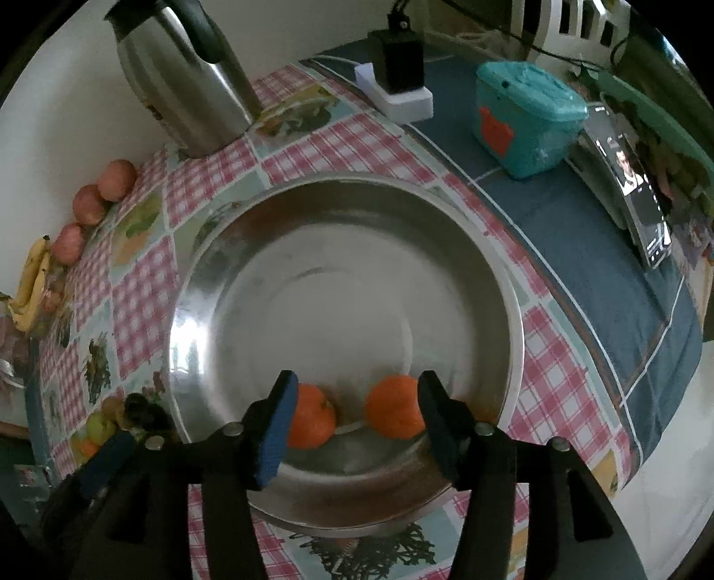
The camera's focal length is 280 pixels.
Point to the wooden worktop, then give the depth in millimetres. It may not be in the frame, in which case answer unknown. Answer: unknown
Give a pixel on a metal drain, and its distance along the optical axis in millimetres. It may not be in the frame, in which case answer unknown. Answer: unknown
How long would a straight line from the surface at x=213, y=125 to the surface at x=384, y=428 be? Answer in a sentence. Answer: The segment joining the surface at x=213, y=125 and the surface at x=384, y=428 has a length of 345 millimetres.
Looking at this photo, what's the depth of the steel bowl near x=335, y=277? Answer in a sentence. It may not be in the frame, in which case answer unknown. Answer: The picture puts the steel bowl near x=335, y=277 at a depth of 188 millimetres.
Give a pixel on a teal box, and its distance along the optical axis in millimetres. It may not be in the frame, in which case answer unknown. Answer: x=527, y=121, 129 millimetres
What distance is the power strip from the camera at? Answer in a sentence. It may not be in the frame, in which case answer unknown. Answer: The distance from the camera to the power strip comes out to 201 millimetres.
